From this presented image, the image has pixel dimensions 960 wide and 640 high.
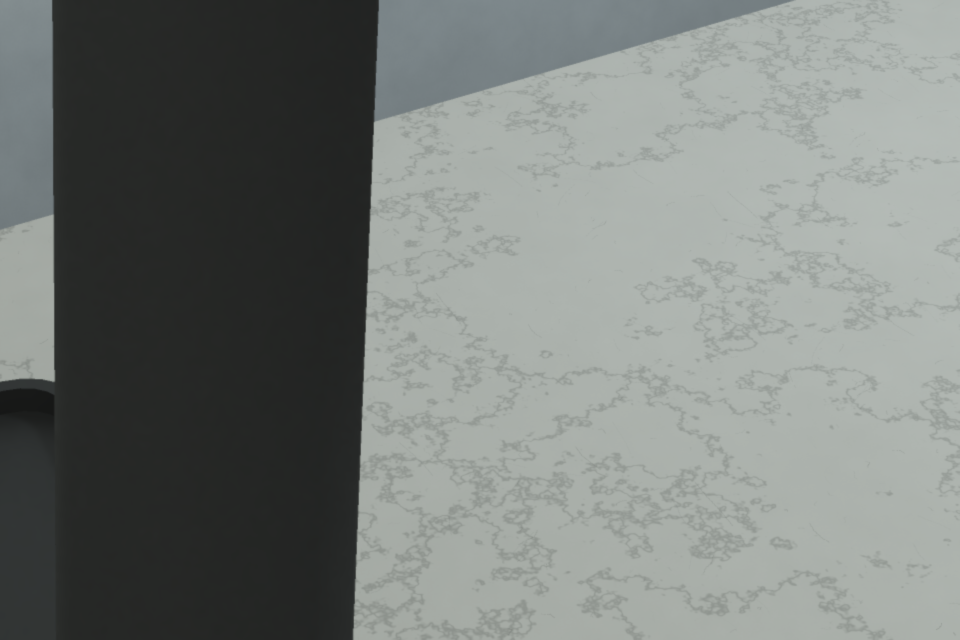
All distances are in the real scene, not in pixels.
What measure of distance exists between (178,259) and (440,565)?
1.445 feet

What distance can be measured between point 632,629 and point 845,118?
47.5cm

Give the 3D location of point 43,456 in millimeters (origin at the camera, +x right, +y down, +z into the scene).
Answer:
(-182, 57, 805)

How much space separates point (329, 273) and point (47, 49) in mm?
855

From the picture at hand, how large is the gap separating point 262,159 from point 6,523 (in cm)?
47.8

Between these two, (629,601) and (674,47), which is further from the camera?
(674,47)

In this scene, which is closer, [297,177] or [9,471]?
[297,177]

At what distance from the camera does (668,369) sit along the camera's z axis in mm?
877

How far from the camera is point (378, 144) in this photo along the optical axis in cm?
107.1

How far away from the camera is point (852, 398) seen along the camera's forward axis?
0.859m

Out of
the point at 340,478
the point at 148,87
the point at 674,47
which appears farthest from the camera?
the point at 674,47

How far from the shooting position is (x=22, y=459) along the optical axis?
2.635 feet

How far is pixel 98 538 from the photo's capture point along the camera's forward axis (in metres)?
0.348

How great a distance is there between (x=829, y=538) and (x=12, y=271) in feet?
1.383

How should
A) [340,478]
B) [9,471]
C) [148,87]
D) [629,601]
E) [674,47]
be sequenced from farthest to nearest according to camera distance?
[674,47]
[9,471]
[629,601]
[340,478]
[148,87]

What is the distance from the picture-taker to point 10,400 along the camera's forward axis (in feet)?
2.721

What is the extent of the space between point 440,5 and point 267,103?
100.4 centimetres

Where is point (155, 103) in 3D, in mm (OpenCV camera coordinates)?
(-54, -36, 321)

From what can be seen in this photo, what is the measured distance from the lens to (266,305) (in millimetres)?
332

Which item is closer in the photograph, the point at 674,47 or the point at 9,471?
the point at 9,471

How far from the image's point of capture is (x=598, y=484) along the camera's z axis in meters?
0.801

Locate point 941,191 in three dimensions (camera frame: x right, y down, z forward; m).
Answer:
(0.246, -0.069, 1.032)

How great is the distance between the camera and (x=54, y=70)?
1.114 feet
